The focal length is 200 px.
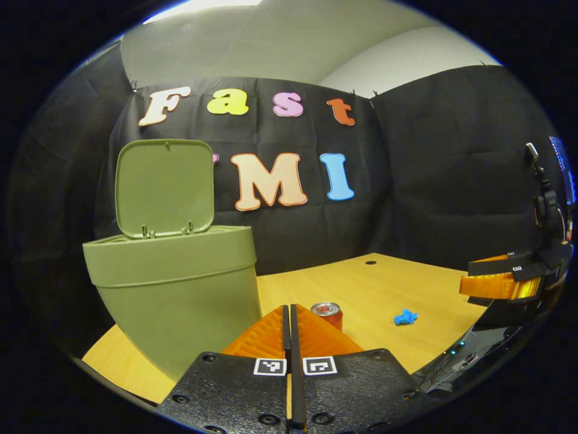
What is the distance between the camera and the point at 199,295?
15.0 cm

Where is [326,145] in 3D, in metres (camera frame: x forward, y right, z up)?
(0.941, 0.201, 0.434)

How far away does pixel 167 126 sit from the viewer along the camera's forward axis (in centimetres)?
67.0

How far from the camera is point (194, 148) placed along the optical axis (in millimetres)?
299

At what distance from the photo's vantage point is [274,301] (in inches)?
20.33

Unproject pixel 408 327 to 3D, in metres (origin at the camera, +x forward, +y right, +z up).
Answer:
(0.284, 0.257, -0.268)

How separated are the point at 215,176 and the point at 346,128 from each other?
80.8cm

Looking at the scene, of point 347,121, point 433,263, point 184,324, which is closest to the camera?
point 184,324

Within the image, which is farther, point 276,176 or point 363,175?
point 363,175

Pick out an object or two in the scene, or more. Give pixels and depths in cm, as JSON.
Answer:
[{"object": "crumpled paper", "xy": [405, 316], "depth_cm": 31.2}, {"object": "green garbage bin", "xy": [175, 283], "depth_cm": 13.8}, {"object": "wooden counter", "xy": [386, 289], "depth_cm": 49.7}, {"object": "red pop can", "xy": [327, 312], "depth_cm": 26.6}]

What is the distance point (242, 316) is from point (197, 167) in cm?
28.1

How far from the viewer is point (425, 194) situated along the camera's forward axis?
0.805 meters

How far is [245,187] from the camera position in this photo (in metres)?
0.779

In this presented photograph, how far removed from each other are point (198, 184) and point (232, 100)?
82.9 centimetres

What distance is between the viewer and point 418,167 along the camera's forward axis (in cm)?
80.9

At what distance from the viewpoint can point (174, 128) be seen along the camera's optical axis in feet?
2.240

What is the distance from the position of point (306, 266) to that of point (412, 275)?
1.559 feet

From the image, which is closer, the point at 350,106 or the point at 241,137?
the point at 241,137
